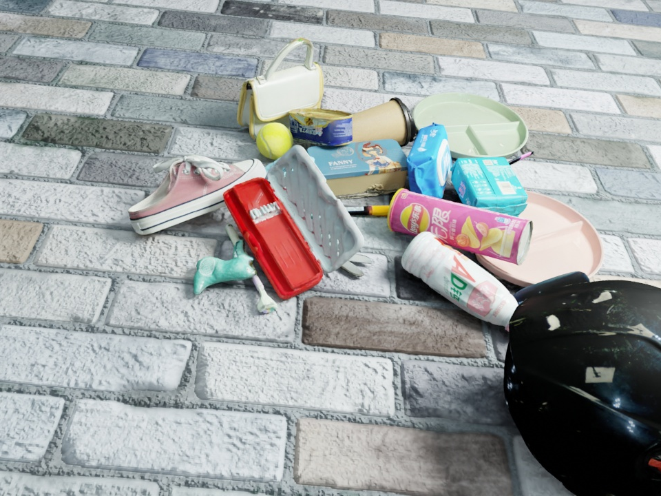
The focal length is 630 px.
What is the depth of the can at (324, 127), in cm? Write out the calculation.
Edges: (289, 127), (352, 127)
Actual size parallel to the image plane ~ 11.1 cm
Size in the image = 352 - 289 = 63 px
Depth = focal length * actual size / size in the image = 630 * 11.1 / 63 = 111.0 cm
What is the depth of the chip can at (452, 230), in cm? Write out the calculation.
Edges: (389, 206), (529, 244)
Actual size parallel to the image plane ~ 22.3 cm
Size in the image = sqrt((529 - 389)**2 + (244 - 206)**2) = 145 px
Depth = focal length * actual size / size in the image = 630 * 22.3 / 145 = 96.9 cm
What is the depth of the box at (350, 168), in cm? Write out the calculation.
Edges: (316, 165), (406, 156)
Actual size parallel to the image plane ~ 15.6 cm
Size in the image = sqrt((406 - 316)**2 + (165 - 156)**2) = 90 px
Depth = focal length * actual size / size in the image = 630 * 15.6 / 90 = 109.2 cm
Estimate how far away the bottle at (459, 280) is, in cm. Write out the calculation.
Edges: (407, 245), (512, 315)
Actual size parallel to the image plane ~ 18.2 cm
Size in the image = sqrt((512 - 407)**2 + (315 - 245)**2) = 126 px
Depth = focal length * actual size / size in the image = 630 * 18.2 / 126 = 91.0 cm
